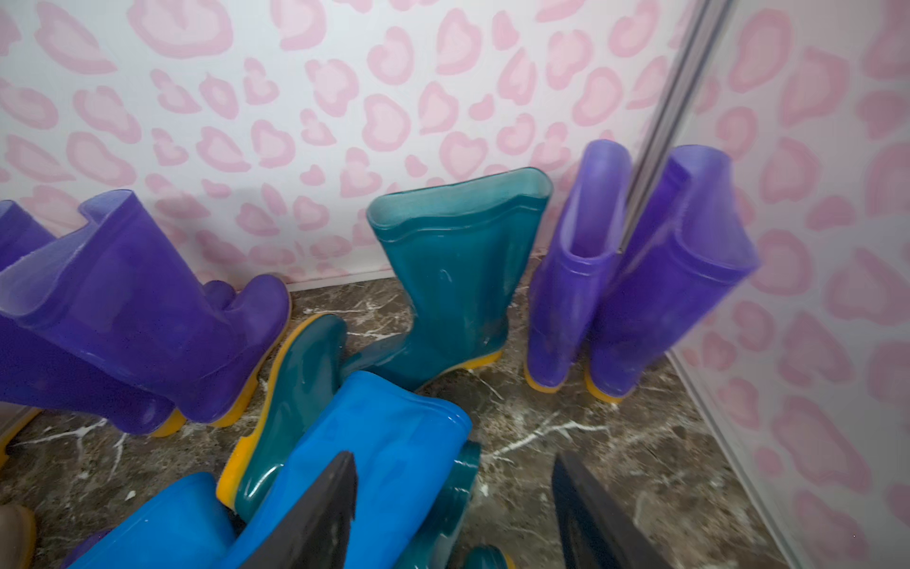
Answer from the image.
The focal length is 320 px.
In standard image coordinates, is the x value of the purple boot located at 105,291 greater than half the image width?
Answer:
no
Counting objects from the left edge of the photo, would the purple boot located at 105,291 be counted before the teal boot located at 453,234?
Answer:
yes
